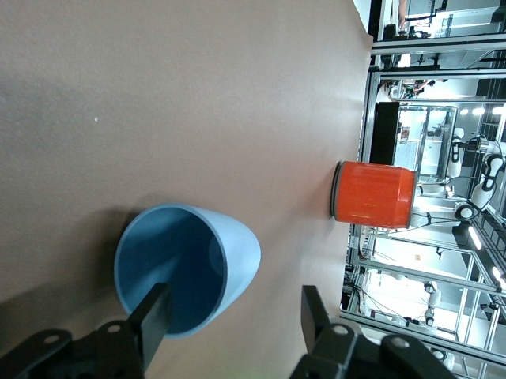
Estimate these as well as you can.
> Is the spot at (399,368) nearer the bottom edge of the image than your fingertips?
yes
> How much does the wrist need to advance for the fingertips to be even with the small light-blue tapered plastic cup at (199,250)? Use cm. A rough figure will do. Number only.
8
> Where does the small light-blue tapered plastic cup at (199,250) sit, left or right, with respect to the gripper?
left
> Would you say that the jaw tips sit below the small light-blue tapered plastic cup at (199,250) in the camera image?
yes
